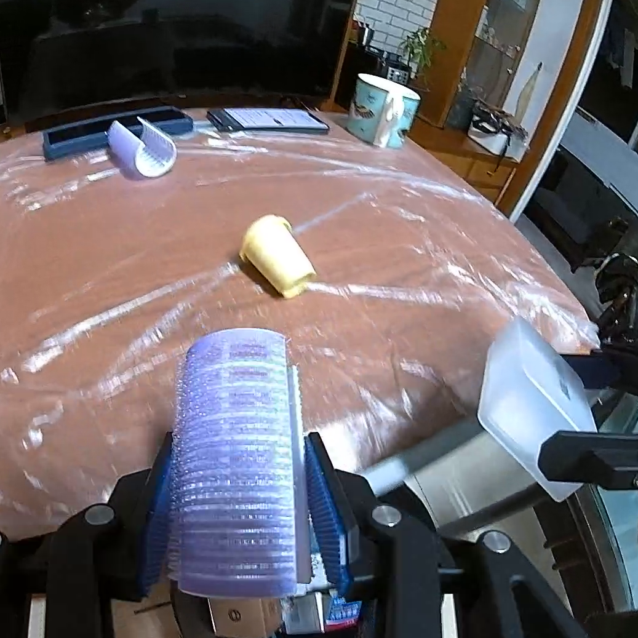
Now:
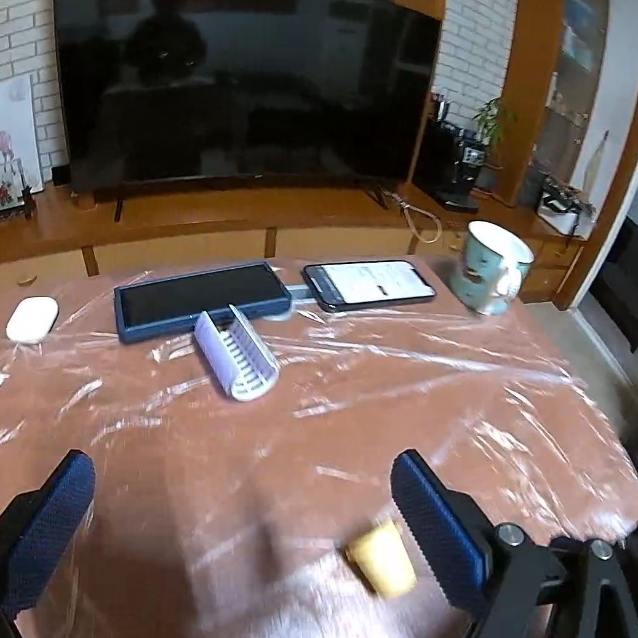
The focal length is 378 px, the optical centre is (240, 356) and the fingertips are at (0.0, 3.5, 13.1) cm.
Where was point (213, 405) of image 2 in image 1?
[121, 183]
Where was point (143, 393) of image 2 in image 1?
[62, 184]
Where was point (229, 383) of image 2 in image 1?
[133, 158]
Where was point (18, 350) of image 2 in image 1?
out of view
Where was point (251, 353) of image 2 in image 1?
[154, 144]
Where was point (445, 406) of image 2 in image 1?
[337, 187]
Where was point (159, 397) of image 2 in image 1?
[76, 184]
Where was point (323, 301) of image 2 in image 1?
[223, 126]
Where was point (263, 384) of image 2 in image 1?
[163, 165]
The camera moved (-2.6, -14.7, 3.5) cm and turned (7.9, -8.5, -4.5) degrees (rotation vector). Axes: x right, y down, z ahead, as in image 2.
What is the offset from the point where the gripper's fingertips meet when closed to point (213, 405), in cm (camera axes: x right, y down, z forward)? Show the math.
Same point in image 1: (121, 183)
Lens distortion: too large to triangulate
Estimated depth ≈ 27.8 cm
Right of the camera = (x − centre x) × depth ÷ focal length = (213 − 240) × 27.8 ÷ 378 = -2.0 cm
Down from the camera = (y − centre y) × depth ÷ focal length = (405 − 356) × 27.8 ÷ 378 = 3.6 cm
From the fingertips = (right, down, depth) − fingertips = (-2.0, 3.6, 27.8) − (0.0, 3.5, 13.1) = (-2.0, 0.1, 14.7) cm
Would the fingertips close on that exact spot? no
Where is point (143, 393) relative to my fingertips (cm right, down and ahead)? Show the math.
Same point in image 1: (62, 184)
Lens distortion: too large to triangulate
Estimated depth ≈ 28.1 cm
Right of the camera ≈ -7.4 cm
Down from the camera ≈ 2.8 cm
From the fingertips = (right, down, depth) − fingertips = (-7.4, 2.8, 28.1) − (0.0, 3.5, 13.1) = (-7.4, -0.7, 15.0) cm
Would the fingertips close on that exact spot? no
